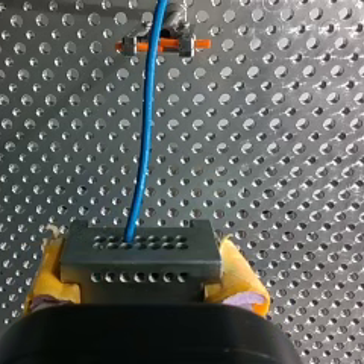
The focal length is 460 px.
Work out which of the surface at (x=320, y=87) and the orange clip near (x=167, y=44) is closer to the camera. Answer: the orange clip near (x=167, y=44)
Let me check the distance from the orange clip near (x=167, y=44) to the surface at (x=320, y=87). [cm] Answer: 20.0 cm
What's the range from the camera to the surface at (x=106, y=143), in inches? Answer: 14.9 in
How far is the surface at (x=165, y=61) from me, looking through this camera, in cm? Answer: 35.3 cm
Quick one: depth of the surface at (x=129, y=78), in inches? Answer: 14.1 in
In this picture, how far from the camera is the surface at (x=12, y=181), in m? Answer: 0.393 m
